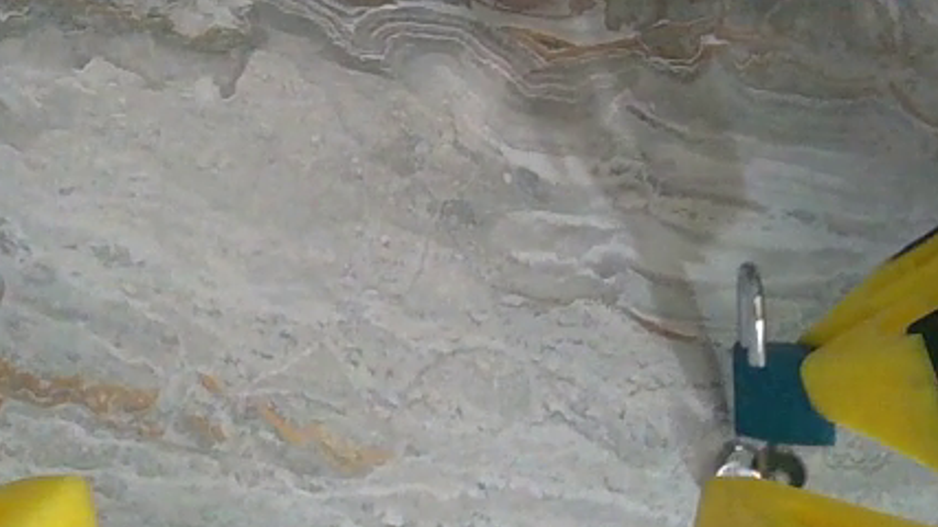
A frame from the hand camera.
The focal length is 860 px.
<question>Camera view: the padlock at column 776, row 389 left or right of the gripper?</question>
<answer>right</answer>
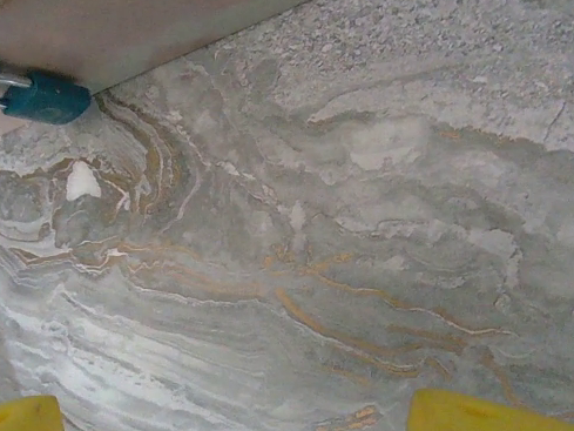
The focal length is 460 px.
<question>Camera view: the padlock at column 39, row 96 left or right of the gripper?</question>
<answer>left</answer>
